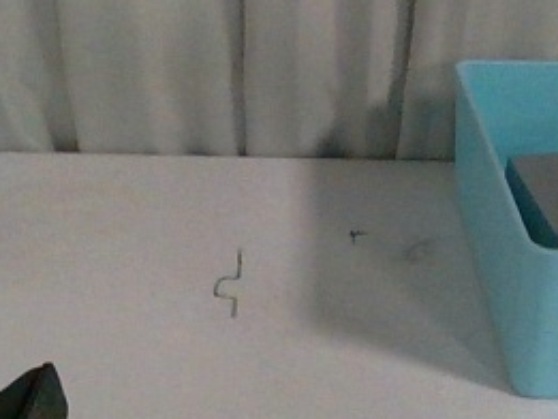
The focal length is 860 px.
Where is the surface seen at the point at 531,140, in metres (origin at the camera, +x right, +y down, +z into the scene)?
(0.187, -0.051, 0.623)

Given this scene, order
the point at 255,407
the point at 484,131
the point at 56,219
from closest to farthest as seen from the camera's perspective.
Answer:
the point at 255,407, the point at 484,131, the point at 56,219

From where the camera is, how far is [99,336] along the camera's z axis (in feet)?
1.680

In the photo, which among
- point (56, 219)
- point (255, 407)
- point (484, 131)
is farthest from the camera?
point (56, 219)

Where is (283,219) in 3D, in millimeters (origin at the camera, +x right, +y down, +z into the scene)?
(3, 7, 613)

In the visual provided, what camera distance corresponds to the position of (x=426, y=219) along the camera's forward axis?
61.1cm

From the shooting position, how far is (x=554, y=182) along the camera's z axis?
1.606 ft

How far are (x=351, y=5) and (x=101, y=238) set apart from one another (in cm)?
24.1

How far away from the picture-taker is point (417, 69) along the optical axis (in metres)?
0.629

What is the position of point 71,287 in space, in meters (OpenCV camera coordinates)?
(-0.132, 0.050, 0.551)

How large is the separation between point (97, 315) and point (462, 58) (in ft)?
1.030

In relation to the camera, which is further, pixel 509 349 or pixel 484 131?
pixel 484 131

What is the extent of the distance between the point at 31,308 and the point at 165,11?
23.1 centimetres

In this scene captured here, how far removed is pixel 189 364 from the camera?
1.611 ft

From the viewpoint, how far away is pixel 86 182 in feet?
2.155

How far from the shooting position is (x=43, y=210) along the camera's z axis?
625 mm

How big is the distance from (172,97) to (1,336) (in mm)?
234

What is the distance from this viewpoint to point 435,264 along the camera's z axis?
56.4cm

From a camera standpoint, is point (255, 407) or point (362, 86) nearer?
point (255, 407)

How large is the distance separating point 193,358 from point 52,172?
24.7 centimetres

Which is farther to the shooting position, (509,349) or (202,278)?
(202,278)

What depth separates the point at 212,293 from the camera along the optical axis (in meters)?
0.543

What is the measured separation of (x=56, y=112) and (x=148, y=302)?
21.7 centimetres
